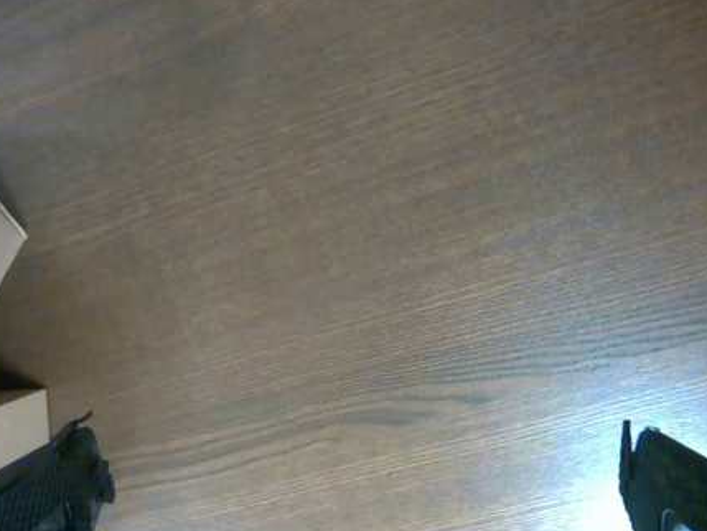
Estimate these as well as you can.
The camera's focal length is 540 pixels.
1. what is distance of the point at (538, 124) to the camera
31.9 cm
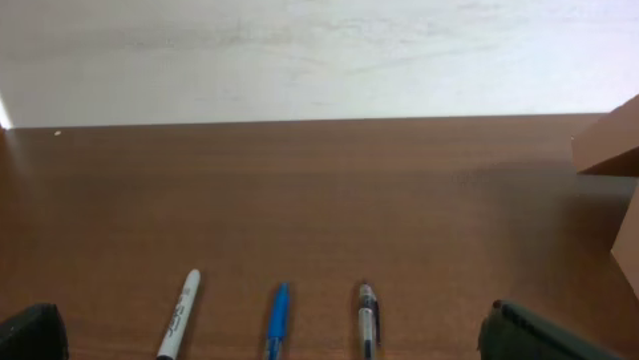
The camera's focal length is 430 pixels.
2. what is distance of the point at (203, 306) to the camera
32.5 cm
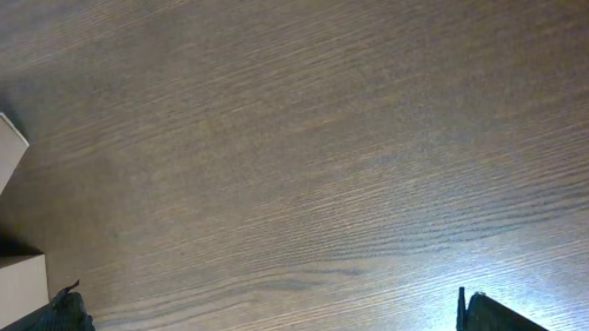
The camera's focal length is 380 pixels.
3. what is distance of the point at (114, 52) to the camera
34.8 cm
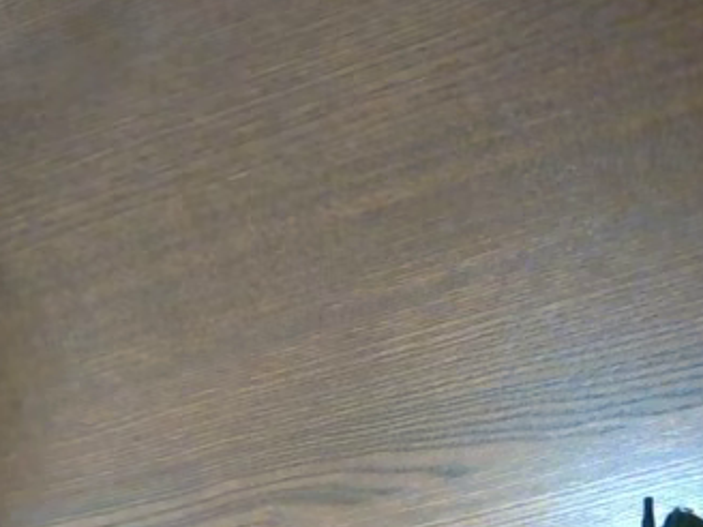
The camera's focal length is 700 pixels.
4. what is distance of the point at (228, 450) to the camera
34.0 cm
